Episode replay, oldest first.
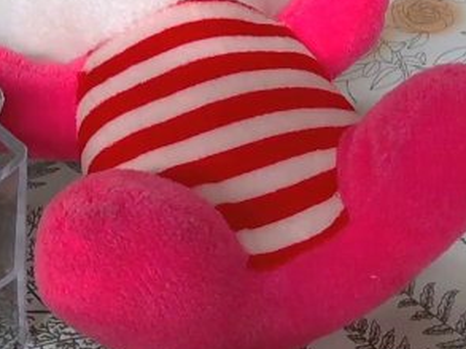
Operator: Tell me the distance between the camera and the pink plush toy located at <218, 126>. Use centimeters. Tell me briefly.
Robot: Its depth is about 14.9 centimeters.
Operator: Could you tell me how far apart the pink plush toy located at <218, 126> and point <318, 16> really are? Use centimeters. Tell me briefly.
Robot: Looks like 5.3 centimeters.
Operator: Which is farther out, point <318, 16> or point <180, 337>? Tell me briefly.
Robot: Point <318, 16>, I'd say.
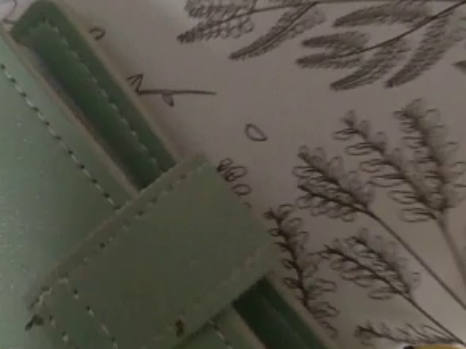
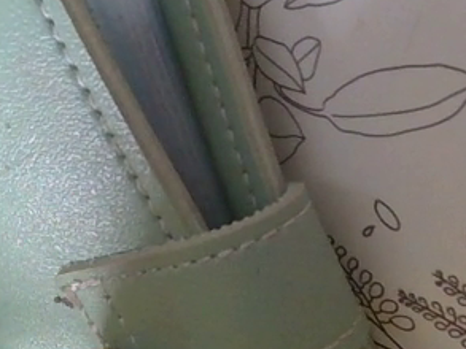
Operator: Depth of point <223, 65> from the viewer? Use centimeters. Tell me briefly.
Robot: Its depth is about 7.8 centimeters.
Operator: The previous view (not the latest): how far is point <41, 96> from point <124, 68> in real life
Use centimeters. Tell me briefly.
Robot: 2.0 centimeters or so.
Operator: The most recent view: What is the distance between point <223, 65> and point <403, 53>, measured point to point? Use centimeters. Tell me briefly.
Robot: Straight line: 2.2 centimeters.
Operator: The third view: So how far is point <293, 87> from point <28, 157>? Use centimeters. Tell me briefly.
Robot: Looks like 3.7 centimeters.
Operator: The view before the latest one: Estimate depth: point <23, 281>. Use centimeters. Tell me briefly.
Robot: 10.6 centimeters.
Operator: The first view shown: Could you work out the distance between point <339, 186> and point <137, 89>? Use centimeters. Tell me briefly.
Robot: About 5.5 centimeters, straight-line.
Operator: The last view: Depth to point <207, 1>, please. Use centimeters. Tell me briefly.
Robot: I'd estimate 7.6 centimeters.
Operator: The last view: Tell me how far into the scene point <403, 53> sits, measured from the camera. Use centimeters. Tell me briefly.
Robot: Around 7.1 centimeters.
